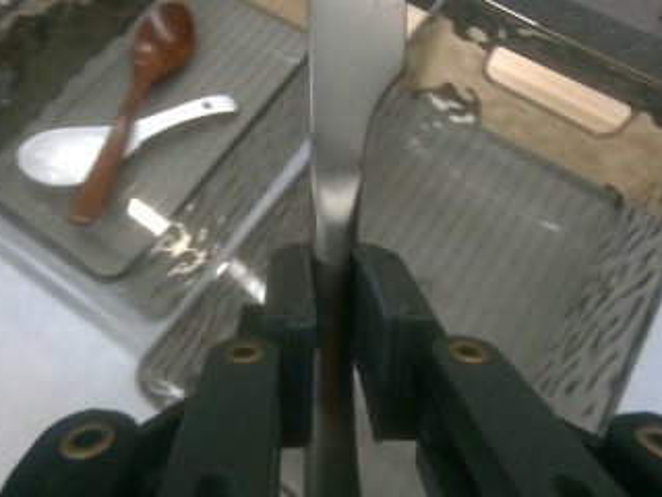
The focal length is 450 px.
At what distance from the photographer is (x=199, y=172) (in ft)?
0.92

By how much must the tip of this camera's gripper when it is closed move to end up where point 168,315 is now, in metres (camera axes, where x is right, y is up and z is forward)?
(-0.090, -0.031, 0.134)

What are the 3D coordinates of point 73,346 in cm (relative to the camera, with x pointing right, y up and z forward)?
(-14.2, -5.4, 23.6)

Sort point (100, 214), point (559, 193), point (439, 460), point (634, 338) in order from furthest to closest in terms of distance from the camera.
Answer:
point (559, 193), point (100, 214), point (634, 338), point (439, 460)

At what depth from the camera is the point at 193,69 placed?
12.23 inches

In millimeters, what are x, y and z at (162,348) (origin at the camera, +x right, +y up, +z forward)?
(-64, -38, 165)

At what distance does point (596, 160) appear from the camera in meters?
0.29

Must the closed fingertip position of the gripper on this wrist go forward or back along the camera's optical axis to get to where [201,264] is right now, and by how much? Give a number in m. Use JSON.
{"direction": "forward", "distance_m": 0.134}

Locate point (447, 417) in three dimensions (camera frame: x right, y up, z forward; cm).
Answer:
(1.6, -2.3, 6.2)

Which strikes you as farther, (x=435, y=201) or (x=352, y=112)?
(x=435, y=201)

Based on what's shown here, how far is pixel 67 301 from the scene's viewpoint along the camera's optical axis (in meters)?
0.24

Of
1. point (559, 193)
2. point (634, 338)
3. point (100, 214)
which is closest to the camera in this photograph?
point (634, 338)

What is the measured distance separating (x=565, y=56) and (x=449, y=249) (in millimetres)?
122

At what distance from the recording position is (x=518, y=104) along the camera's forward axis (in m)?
0.29

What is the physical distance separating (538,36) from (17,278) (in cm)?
32.7

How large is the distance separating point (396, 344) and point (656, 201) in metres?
0.25

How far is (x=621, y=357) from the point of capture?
0.19 m

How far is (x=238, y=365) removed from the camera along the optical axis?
0.210 ft

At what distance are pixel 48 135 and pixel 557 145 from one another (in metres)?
0.32

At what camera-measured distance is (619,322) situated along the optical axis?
210mm

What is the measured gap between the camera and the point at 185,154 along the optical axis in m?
0.28

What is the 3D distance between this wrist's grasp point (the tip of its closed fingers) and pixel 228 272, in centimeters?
8.5

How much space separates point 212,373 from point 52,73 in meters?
0.31

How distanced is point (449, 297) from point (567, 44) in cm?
15.0

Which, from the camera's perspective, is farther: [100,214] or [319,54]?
[100,214]

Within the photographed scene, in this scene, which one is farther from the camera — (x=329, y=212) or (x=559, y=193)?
(x=559, y=193)

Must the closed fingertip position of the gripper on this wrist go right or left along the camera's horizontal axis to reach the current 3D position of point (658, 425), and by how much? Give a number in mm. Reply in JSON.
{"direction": "right", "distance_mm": 42}
